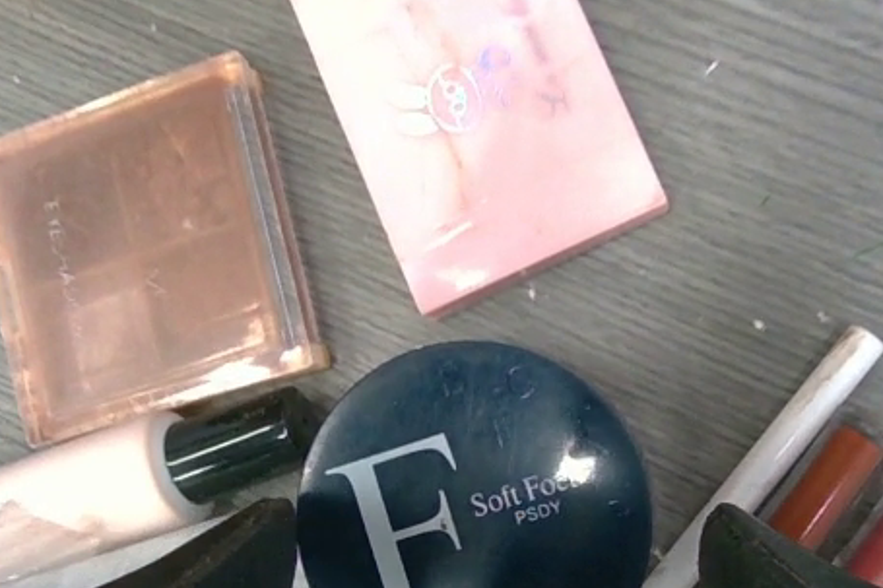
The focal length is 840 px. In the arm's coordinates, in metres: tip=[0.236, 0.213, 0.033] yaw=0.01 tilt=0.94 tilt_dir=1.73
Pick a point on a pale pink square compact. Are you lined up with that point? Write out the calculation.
Pale pink square compact: pixel (486, 123)
Spot straight below the gripper: (491, 521)
Offset right in the image ≈ -0.002 m
Offset up in the image ≈ 0.075 m
Image right, in the arm's axes = (cos(yaw), sin(yaw)) = (cos(0.01), sin(0.01)) = (1.000, 0.010)
Image up, in the arm's axes = (-sin(yaw), cos(yaw)) = (-0.010, 1.000)
Move = offset right · image right + offset up · image up = -0.002 · (1.000, 0.010) + 0.075 · (-0.010, 1.000) = (-0.003, 0.075) m
New position = tip + move = (0.236, 0.213) + (-0.003, 0.075) = (0.233, 0.288) m
Length of the move = √((-0.003)² + 0.075²) = 0.075 m
Lined up (within 0.02 m)? 0.075 ≥ 0.02, so no
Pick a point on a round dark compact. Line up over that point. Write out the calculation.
Round dark compact: pixel (474, 526)
Spot straight below the gripper: (491, 521)
Offset right in the image ≈ -0.001 m
Offset up in the image ≈ -0.001 m
Image right, in the arm's axes = (cos(yaw), sin(yaw)) = (cos(0.01), sin(0.01)) = (1.000, 0.010)
Image up, in the arm's axes = (-sin(yaw), cos(yaw)) = (-0.010, 1.000)
Move = offset right · image right + offset up · image up = -0.001 · (1.000, 0.010) + (-0.001) · (-0.010, 1.000) = (-0.001, -0.001) m
New position = tip + move = (0.236, 0.213) + (-0.001, -0.001) = (0.235, 0.212) m
Length of the move = √((-0.001)² + (-0.001)²) = 0.001 m
Lined up before moving (within 0.02 m)? 0.001 < 0.02, so yes
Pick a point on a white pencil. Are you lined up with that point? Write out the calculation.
White pencil: pixel (858, 350)
Spot straight below the gripper: (491, 521)
Offset right in the image ≈ 0.065 m
Offset up in the image ≈ 0.030 m
Image right, in the arm's axes = (cos(yaw), sin(yaw)) = (cos(0.01), sin(0.01)) = (1.000, 0.010)
Image up, in the arm's axes = (-sin(yaw), cos(yaw)) = (-0.010, 1.000)
Move = offset right · image right + offset up · image up = 0.065 · (1.000, 0.010) + 0.030 · (-0.010, 1.000) = (0.065, 0.031) m
New position = tip + move = (0.236, 0.213) + (0.065, 0.031) = (0.301, 0.244) m
Length of the move = √(0.065² + 0.031²) = 0.072 m
Lined up (within 0.02 m)? 0.072 ≥ 0.02, so no
